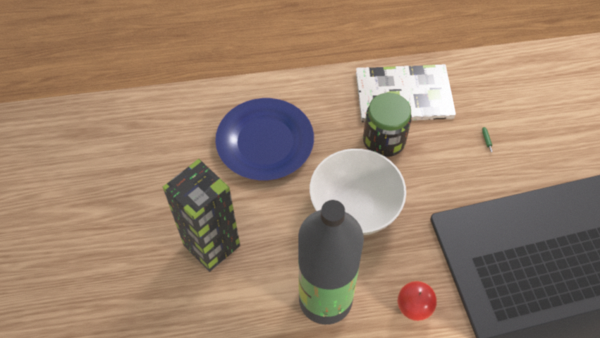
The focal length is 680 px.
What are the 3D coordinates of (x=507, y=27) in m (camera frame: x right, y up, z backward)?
(0.710, 0.483, -2.324)

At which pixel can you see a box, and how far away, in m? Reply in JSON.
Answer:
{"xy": [203, 214], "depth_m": 0.977}

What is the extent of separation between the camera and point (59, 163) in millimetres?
1244

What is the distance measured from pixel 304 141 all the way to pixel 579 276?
1.719ft

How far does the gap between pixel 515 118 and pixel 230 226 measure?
0.593m

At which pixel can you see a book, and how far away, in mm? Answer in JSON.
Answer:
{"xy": [411, 85], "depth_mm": 1316}

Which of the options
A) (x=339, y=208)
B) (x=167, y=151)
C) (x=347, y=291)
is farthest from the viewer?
(x=167, y=151)

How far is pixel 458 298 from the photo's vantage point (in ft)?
3.635

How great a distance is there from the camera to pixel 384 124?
1.165 m

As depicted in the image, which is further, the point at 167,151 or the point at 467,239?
the point at 167,151

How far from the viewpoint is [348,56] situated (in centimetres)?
226.2

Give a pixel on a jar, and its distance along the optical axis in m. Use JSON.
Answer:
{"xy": [387, 124], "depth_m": 1.165}

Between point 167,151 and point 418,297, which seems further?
point 167,151

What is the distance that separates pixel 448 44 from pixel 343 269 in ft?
5.111

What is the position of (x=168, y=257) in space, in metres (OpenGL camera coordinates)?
(-0.221, -0.150, -1.147)

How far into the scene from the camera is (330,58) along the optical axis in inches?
88.81

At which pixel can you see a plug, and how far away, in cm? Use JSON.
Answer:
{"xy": [487, 138], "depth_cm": 125.6}

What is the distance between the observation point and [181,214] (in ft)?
3.295

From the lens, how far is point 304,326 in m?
1.086

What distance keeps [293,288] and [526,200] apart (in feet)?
1.429

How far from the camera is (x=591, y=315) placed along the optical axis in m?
1.047
